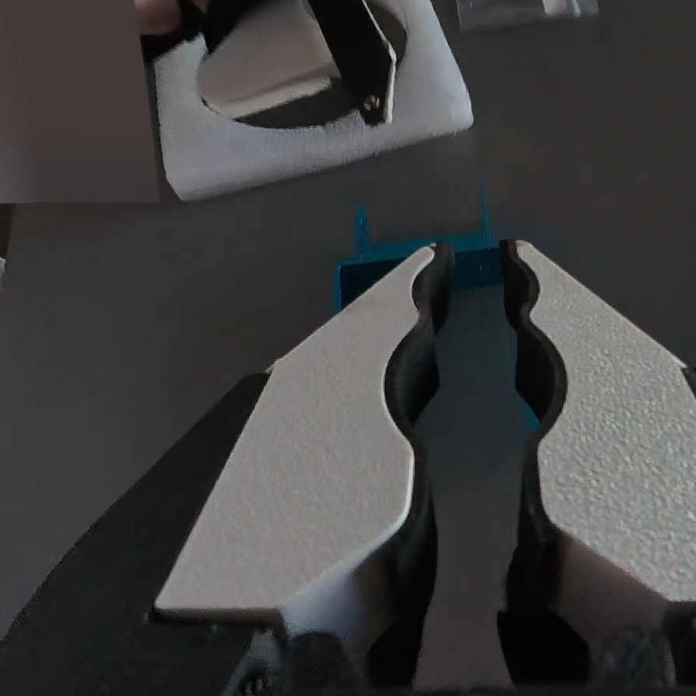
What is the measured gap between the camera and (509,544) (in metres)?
0.18

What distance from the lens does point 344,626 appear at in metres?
0.07

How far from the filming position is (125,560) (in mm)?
77

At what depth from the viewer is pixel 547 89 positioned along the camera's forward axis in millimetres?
238

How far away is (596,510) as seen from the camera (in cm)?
7.0

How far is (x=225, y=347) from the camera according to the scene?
0.742ft

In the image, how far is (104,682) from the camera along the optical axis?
0.07 metres

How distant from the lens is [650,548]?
6.5 centimetres

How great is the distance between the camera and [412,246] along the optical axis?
0.656ft
